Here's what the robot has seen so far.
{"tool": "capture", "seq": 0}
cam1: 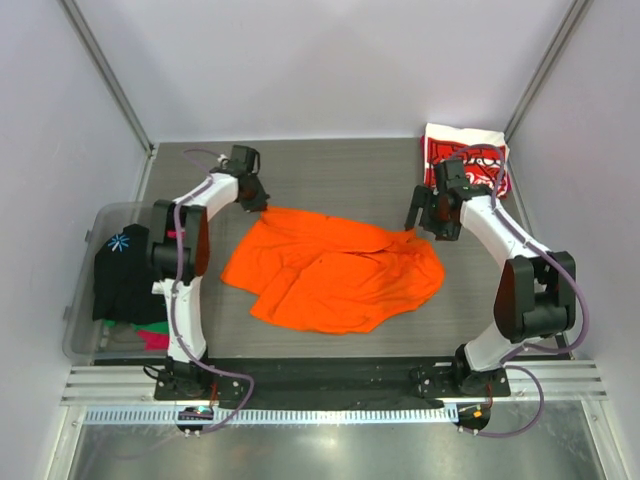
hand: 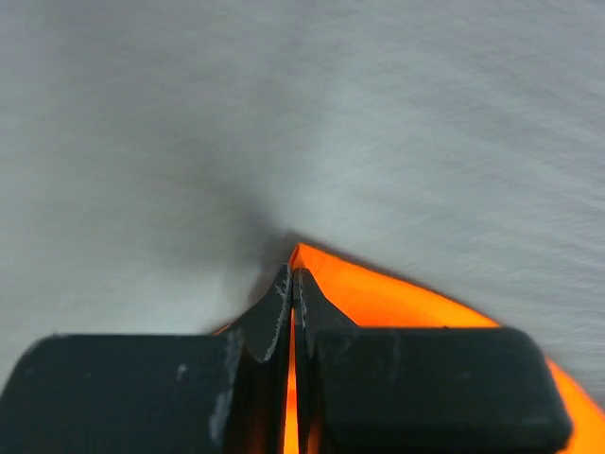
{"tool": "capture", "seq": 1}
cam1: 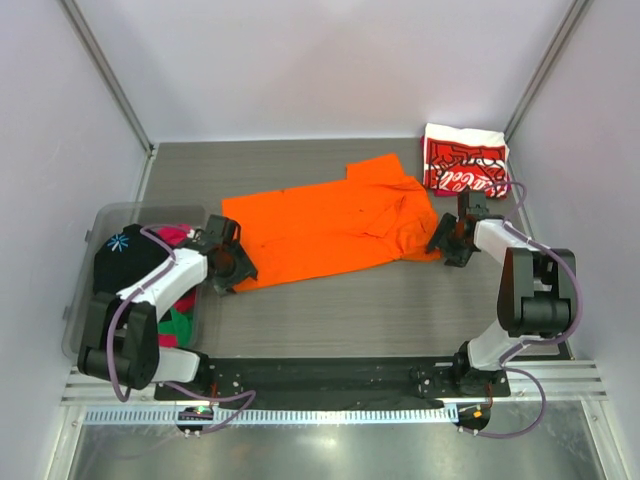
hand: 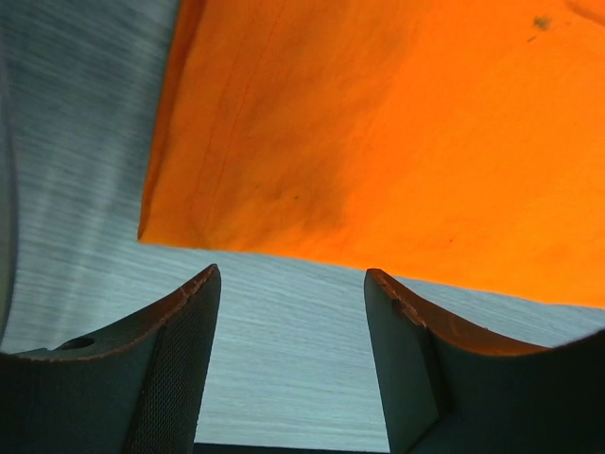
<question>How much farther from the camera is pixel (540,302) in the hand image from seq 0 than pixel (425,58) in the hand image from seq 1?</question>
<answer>8.8 centimeters.</answer>
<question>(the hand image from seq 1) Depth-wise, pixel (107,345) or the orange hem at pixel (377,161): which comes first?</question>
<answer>Pixel (107,345).</answer>
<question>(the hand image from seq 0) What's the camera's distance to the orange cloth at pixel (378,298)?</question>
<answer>~17.8 centimeters.</answer>
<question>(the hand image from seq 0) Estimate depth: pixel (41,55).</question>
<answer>~10.6 centimeters.</answer>
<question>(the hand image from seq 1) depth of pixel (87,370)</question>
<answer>~5.5 centimeters.</answer>
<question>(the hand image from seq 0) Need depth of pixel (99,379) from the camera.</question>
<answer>~3.1 centimeters.</answer>
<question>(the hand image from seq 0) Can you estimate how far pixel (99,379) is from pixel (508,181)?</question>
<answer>~19.0 centimeters.</answer>
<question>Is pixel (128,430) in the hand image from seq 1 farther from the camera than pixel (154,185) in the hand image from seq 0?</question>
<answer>Nope.</answer>
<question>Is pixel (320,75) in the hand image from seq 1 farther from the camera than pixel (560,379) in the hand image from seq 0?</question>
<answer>Nope.</answer>
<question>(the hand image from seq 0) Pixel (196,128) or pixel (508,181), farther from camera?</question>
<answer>Pixel (508,181).</answer>
